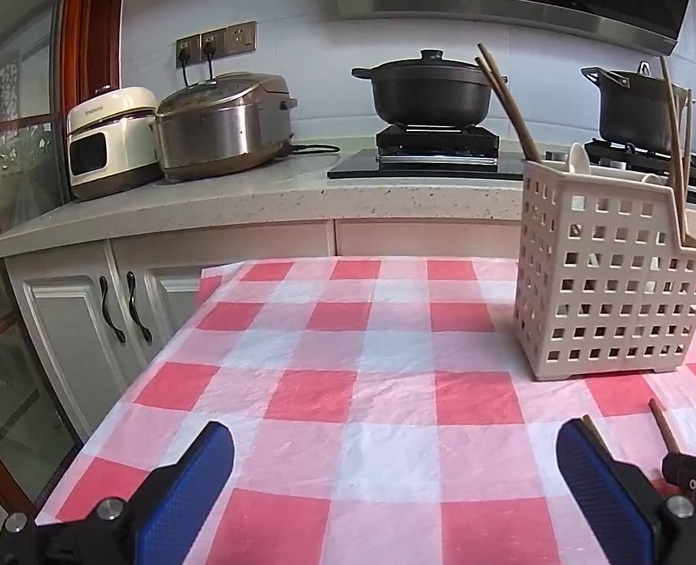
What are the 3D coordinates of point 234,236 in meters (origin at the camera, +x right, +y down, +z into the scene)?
(-0.157, -0.064, 0.528)

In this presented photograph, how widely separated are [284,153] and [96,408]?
73.2 cm

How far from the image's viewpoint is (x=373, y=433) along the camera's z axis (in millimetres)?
226

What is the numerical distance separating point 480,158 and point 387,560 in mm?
634

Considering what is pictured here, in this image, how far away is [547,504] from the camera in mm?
160

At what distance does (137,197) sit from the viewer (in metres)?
0.640

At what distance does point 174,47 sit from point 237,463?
3.956 feet

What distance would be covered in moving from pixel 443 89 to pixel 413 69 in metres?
0.062

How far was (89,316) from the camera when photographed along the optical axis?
0.634 m

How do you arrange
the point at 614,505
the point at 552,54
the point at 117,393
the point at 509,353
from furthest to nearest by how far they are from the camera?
the point at 552,54, the point at 117,393, the point at 509,353, the point at 614,505

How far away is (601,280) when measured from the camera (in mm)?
216

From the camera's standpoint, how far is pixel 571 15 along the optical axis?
697 millimetres

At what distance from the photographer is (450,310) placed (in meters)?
0.368

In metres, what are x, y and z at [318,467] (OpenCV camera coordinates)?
(-0.019, 0.103, 0.205)

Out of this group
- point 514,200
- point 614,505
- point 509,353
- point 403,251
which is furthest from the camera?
point 403,251

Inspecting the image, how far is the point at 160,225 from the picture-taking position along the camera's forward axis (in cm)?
52.3

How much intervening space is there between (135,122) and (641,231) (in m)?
0.936

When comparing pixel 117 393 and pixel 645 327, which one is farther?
pixel 117 393

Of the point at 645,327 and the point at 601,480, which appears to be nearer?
the point at 601,480

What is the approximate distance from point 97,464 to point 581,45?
49.69 inches

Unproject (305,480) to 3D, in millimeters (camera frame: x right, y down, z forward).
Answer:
(-26, 107, 196)

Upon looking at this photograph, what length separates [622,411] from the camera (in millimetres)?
209
